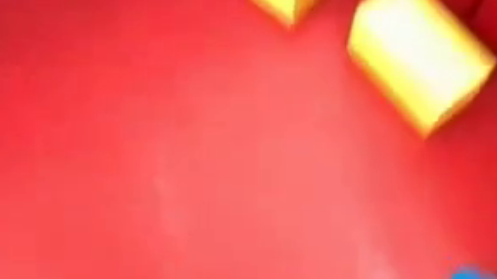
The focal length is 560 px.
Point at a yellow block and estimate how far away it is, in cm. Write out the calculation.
Location: (418, 54)
Opposite edges: (363, 0), (466, 102)
Apparent span = √((466 - 363)² + (102 - 0)²) = 145 px
Physical span ≈ 6.4 cm
Depth = focal length × physical span / apparent span = 560 × 6.4 / 145 = 24.7 cm
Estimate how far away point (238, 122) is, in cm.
26.3
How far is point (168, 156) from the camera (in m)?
0.257
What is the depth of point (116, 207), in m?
0.249
